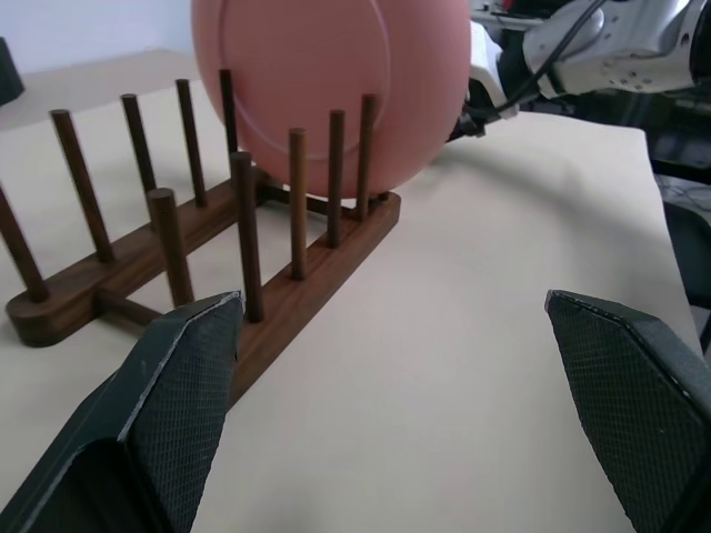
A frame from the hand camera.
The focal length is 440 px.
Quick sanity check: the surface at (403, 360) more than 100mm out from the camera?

Yep

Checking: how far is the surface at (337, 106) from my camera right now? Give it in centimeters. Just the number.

25.9

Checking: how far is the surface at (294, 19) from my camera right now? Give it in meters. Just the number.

0.245

